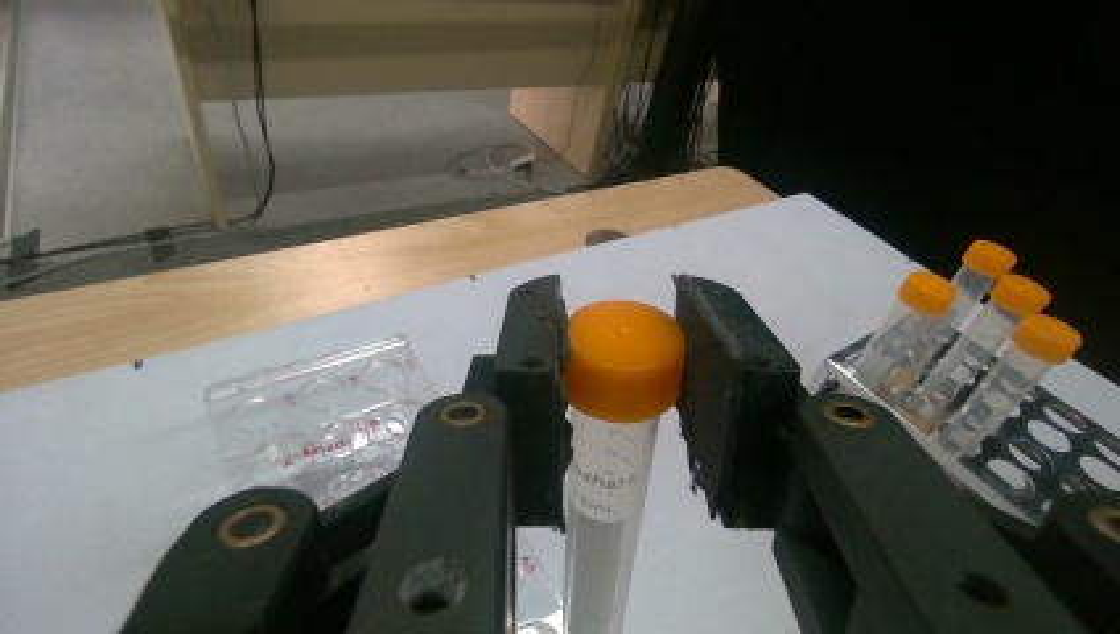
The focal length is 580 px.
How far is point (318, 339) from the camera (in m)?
0.334
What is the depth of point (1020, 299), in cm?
26.2
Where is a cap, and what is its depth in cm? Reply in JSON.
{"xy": [928, 294], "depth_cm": 25.0}
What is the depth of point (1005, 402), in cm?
25.7
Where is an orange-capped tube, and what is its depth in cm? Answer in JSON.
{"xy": [624, 368], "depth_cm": 8.6}
